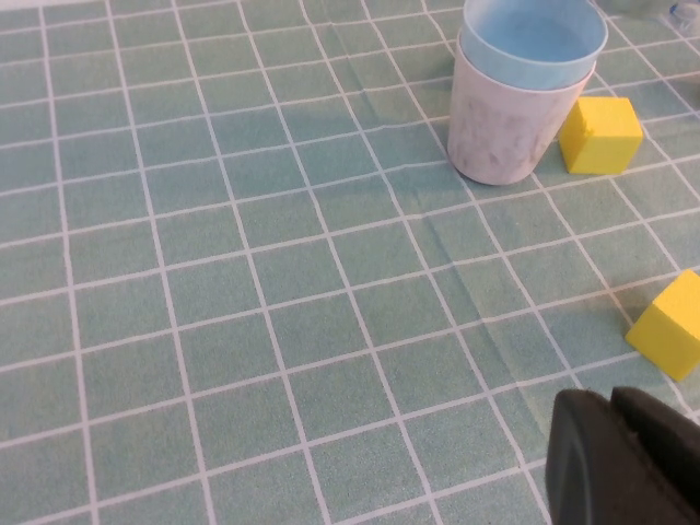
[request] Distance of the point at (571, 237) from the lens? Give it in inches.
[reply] 15.9 in
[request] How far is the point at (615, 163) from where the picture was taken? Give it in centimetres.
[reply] 42.8 cm
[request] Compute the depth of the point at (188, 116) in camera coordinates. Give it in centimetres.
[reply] 44.4 cm
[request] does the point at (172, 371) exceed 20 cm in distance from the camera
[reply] Yes
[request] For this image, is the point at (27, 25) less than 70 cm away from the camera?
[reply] Yes
